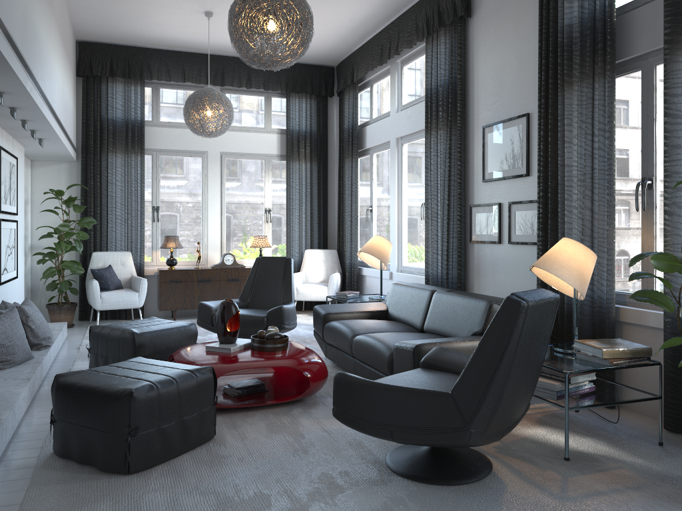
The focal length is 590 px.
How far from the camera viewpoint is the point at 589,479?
98.4 inches

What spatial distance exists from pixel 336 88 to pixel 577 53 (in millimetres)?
4768

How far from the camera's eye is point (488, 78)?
15.9 ft

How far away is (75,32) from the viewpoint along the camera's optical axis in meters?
6.67

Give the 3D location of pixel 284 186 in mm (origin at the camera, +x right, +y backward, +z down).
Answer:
(-755, -7921, -608)

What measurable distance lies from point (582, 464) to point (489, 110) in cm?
298

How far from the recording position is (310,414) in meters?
3.36

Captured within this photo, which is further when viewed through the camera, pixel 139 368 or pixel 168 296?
pixel 168 296

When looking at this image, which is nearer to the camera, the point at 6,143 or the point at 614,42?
the point at 614,42

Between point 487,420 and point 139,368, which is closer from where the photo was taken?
point 487,420

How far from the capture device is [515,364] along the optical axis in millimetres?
2269

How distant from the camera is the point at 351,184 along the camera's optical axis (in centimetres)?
744

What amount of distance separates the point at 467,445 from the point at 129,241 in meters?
5.68

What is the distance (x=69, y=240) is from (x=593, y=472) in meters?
6.25

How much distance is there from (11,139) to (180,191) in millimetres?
2479

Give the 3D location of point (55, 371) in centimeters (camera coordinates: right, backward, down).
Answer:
(-215, -445, 106)

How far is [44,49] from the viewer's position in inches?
166

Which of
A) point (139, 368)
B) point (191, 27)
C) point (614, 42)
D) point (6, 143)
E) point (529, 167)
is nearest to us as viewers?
point (139, 368)

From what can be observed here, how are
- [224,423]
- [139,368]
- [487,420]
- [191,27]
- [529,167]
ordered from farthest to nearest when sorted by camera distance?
[191,27], [529,167], [224,423], [139,368], [487,420]

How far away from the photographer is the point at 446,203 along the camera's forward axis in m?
5.25

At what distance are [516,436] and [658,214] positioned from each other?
4.94 feet

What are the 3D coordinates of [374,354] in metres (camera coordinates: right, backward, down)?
(0.21, -3.73, 0.77)

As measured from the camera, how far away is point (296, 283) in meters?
7.29
